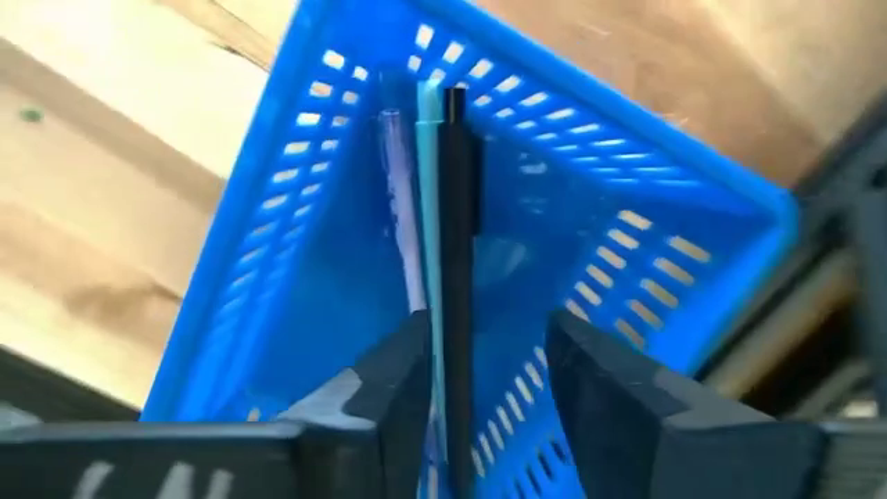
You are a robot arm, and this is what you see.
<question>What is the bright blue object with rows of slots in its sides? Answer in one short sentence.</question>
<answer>It is a plastic basket.</answer>
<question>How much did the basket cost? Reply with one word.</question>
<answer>Unknown</answer>
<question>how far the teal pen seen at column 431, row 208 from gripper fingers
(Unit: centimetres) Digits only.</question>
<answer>3.7</answer>
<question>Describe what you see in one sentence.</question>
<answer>My gripper's dark fingers are over a blue plastic basket holding a few long, thin pen-like items, with a wooden surface around it.</answer>
